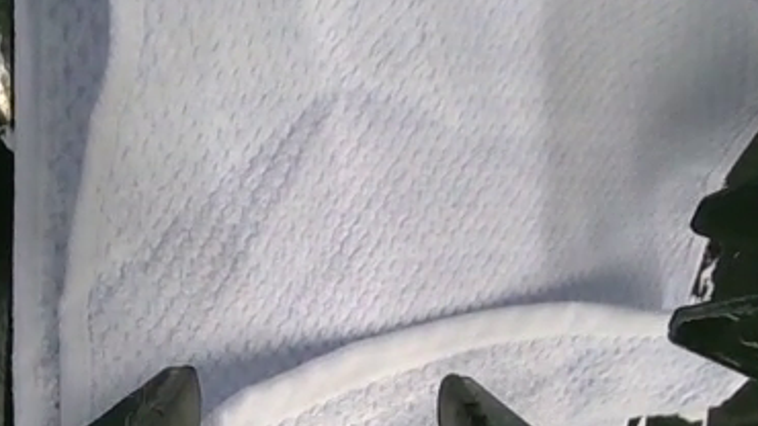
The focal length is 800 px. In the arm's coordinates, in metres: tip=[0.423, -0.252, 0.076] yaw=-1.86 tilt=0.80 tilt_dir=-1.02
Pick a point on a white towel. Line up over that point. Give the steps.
White towel: pixel (363, 109)
Going straight down, the gripper lands at: (185, 303)
Error right in the picture ~ 0.050 m
Error up in the picture ~ 0.045 m
Picture right, in the arm's axes = (cos(yaw), sin(yaw)) = (cos(-1.86), sin(-1.86)) = (-0.285, -0.958)
Picture up, in the arm's axes = (-sin(yaw), cos(yaw)) = (0.958, -0.285)
Move = error right * picture right + error up * picture up = 0.050 * (-0.285, -0.958) + 0.045 * (0.958, -0.285) = (0.029, -0.061) m
Goal = tip + move = (0.423, -0.252) + (0.029, -0.061) = (0.452, -0.313) m
Length of the move = sqrt(0.029**2 + (-0.061)**2) = 0.068 m
Lined up to begin with (within 0.02 m)? 0.068 >= 0.02, so no
